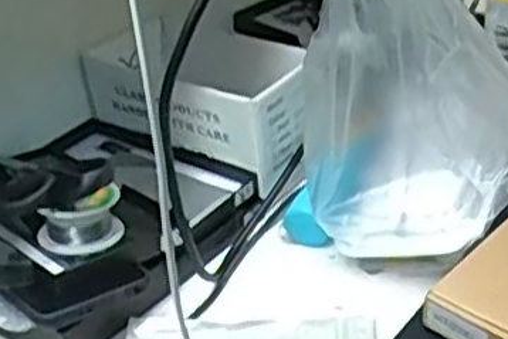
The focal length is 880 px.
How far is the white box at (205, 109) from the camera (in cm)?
73.4
